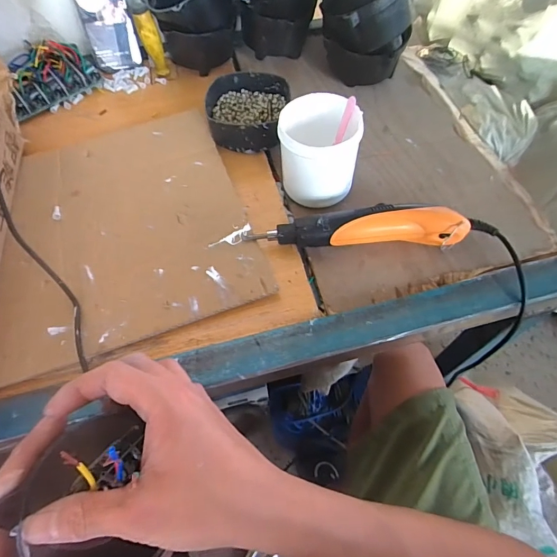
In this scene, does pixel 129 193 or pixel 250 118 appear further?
pixel 250 118

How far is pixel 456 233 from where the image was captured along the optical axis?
423 millimetres

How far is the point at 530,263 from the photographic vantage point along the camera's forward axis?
1.470 ft

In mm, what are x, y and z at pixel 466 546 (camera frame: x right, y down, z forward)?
(122, 174, 254)

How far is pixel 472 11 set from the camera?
4.517 ft

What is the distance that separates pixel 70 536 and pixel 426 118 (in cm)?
63.5

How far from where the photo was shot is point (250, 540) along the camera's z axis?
0.196 metres

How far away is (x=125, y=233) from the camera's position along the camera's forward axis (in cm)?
46.2

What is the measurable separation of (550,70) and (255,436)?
1.509 m

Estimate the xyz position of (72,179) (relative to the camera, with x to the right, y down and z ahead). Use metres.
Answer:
(-0.284, -0.137, 0.507)

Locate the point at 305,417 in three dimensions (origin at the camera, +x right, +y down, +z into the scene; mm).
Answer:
(74, 382, 1054)

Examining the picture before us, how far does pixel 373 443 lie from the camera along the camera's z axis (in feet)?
1.848

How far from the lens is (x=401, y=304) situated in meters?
0.418

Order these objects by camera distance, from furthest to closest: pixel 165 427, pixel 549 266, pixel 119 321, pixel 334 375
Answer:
pixel 334 375
pixel 549 266
pixel 119 321
pixel 165 427

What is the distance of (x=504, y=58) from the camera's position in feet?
4.227

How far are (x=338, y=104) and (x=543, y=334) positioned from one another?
1251 mm

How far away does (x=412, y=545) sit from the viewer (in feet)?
0.773

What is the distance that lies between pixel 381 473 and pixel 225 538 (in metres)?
0.393

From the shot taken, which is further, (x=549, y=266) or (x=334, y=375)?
(x=334, y=375)

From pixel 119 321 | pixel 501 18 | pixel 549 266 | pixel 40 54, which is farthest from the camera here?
pixel 501 18

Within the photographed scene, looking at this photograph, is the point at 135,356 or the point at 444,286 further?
the point at 444,286

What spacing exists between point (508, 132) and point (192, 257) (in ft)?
4.121

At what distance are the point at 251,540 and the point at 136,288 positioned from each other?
11.75 inches
